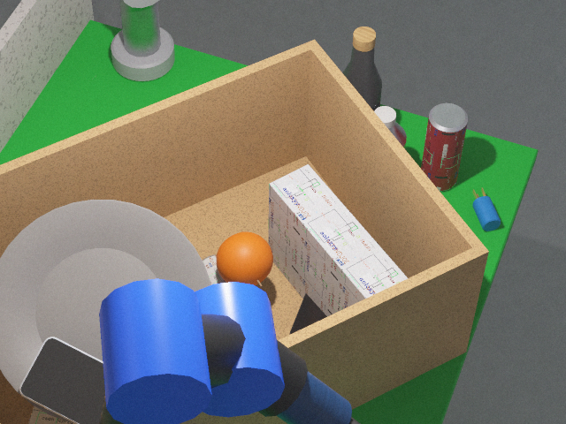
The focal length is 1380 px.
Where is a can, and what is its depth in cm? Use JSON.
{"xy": [444, 145], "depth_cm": 187.5}
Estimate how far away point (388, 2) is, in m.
3.188
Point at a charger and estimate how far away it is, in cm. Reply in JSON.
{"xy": [485, 212], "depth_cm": 190.3}
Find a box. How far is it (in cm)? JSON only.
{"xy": [324, 245], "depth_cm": 169.6}
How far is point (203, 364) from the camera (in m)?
1.148
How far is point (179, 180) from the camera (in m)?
1.875
